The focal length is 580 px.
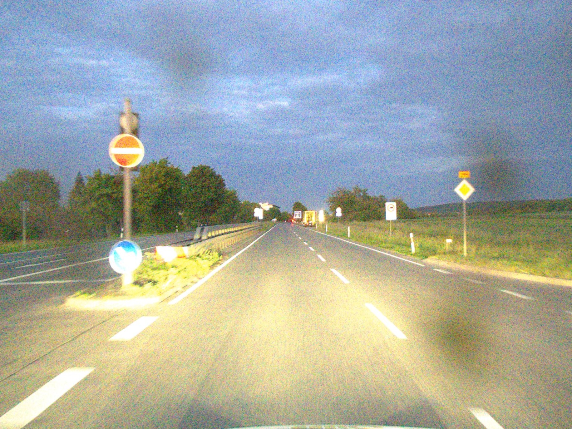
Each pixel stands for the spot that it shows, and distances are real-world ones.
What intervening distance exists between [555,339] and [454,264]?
1291 cm

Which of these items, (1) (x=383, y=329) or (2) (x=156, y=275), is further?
(2) (x=156, y=275)

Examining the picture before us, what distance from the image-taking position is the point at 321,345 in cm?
697

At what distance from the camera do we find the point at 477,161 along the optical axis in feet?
70.9

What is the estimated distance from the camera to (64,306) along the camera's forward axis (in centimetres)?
968

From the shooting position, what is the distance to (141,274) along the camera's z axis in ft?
43.7

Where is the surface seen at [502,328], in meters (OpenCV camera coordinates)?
(3.16, 1.58, 8.33)

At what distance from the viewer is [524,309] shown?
33.4 ft

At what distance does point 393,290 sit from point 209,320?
17.5 ft

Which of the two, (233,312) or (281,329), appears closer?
(281,329)

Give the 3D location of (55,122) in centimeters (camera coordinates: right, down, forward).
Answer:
(-425, -162, 1080)

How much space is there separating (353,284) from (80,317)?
22.3 ft

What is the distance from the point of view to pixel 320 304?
408 inches

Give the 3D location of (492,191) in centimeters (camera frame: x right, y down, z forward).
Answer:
(791, -83, 2179)

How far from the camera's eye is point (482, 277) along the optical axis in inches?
620

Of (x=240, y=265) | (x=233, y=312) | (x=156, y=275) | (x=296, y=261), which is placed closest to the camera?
(x=233, y=312)

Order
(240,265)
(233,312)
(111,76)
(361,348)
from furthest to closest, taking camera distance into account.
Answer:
1. (240,265)
2. (111,76)
3. (233,312)
4. (361,348)

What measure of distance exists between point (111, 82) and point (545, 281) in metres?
11.3

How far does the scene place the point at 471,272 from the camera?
57.0ft

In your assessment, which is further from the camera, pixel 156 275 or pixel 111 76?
pixel 156 275

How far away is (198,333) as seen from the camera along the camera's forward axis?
7587mm

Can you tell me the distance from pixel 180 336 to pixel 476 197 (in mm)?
17371

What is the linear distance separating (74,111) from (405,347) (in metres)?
7.52
